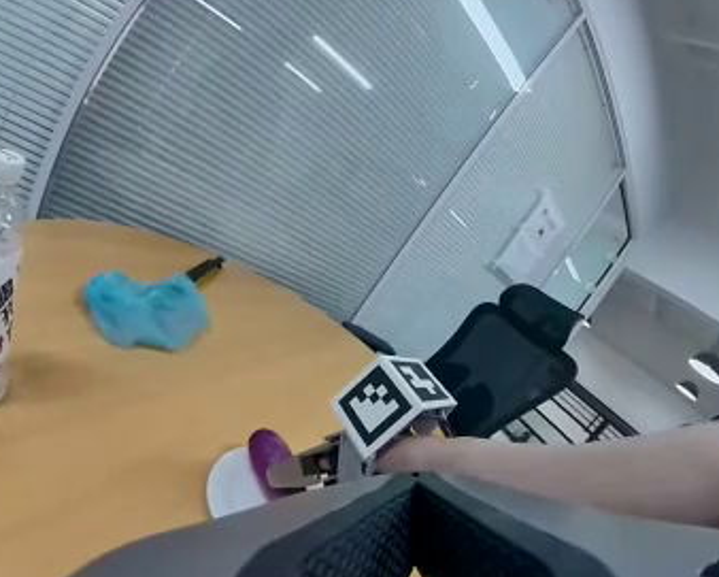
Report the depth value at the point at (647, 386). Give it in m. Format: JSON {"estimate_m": 3.068}
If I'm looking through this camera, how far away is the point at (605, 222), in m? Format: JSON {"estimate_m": 1.958}
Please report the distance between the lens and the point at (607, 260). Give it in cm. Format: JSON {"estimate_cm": 226.7}
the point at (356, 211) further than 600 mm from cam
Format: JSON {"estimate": true}
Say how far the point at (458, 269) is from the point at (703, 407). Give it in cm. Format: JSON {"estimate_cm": 420.9}
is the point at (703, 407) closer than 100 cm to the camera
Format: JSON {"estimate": false}
